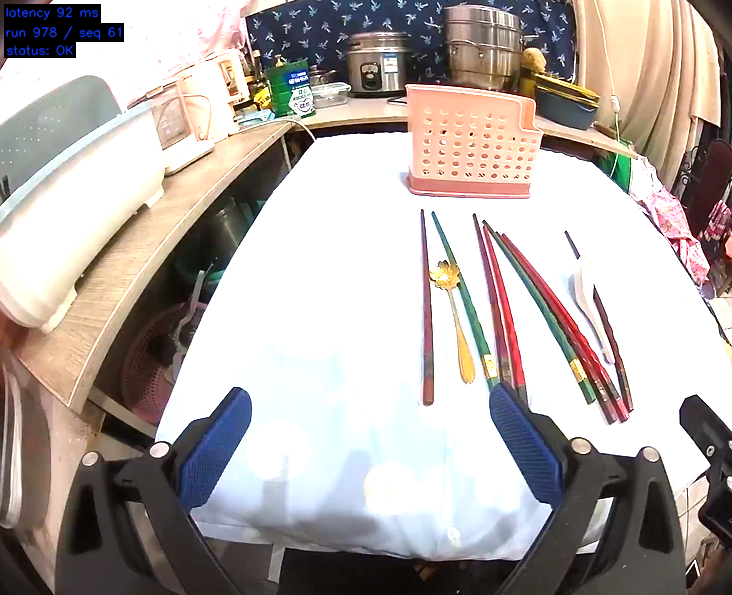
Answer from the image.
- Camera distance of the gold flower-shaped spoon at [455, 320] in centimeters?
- Maybe 23.8 centimeters.
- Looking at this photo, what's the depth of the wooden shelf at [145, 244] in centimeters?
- It's about 29.8 centimeters away.
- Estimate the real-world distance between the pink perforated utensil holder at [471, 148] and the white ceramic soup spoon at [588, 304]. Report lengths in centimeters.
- Approximately 23.2 centimeters.
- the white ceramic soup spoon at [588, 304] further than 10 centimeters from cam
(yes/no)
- yes
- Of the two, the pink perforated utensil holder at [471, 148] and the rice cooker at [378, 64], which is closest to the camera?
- The pink perforated utensil holder is nearer the lens.
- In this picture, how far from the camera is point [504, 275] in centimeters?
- 26.5 centimeters from the camera.
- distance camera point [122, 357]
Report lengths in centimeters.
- About 46.8 centimeters from the camera.
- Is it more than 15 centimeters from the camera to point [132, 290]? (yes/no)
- yes
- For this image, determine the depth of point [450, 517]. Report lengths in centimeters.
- The depth is 13.7 centimeters.
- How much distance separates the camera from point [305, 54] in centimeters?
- Maybe 94.8 centimeters.
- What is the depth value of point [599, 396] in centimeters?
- It's roughly 16.8 centimeters from the lens.
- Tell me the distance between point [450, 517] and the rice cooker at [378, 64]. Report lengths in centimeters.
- The distance is about 110.0 centimeters.
